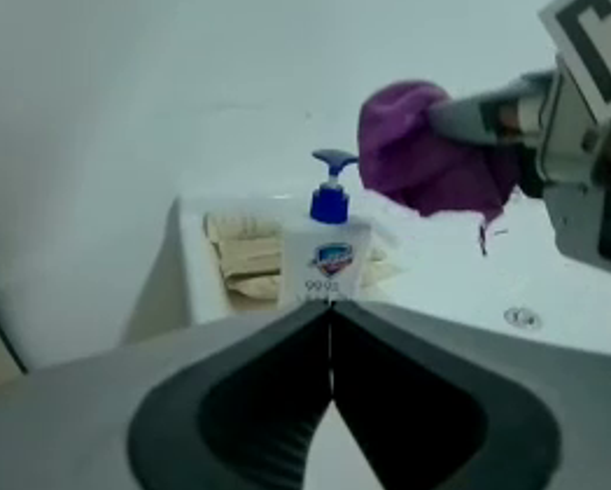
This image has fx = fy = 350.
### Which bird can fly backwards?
The hummingbird

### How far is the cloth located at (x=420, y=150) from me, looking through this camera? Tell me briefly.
9.8 inches.

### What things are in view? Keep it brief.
Soap bottle, purple cloth, white container with beige fabric, robot grippers

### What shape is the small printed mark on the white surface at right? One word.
oval

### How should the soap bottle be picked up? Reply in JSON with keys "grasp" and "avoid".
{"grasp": "sides of the white body, kept upright", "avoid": "pressing down on the pump head"}

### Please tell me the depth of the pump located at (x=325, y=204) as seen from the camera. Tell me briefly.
10.9 inches, roughly.

